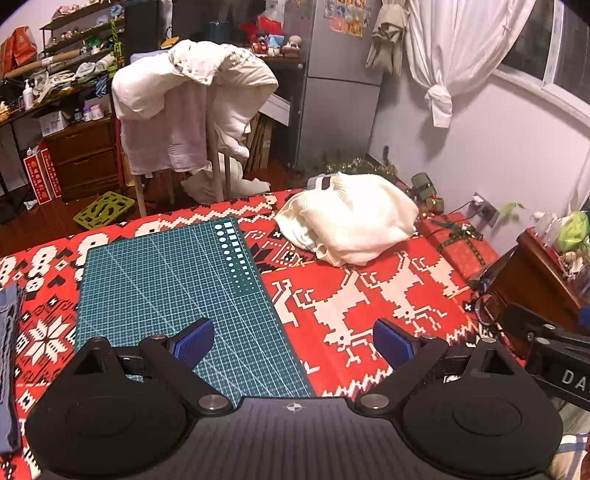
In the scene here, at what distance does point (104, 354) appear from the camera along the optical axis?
0.074 metres

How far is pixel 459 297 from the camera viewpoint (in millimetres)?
406

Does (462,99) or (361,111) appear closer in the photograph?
(462,99)

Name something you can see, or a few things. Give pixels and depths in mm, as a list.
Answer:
- red tablecloth (368, 295): 400 mm
- white sweater (353, 221): 408 mm

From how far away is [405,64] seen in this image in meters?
1.229

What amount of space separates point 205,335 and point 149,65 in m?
0.775

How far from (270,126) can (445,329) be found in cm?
152.7

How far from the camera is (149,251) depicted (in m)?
0.425

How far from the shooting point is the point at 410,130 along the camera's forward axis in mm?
1410

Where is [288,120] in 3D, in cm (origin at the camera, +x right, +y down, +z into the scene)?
(-3.7, -82.4, 151.4)

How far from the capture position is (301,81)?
129.7 cm

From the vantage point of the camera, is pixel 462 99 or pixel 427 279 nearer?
pixel 427 279

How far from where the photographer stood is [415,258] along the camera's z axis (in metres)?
0.468

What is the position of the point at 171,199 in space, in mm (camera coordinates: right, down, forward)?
(-669, -315, 1365)

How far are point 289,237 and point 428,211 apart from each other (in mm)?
1042

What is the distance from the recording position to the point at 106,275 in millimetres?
376

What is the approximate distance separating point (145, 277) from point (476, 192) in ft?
4.551
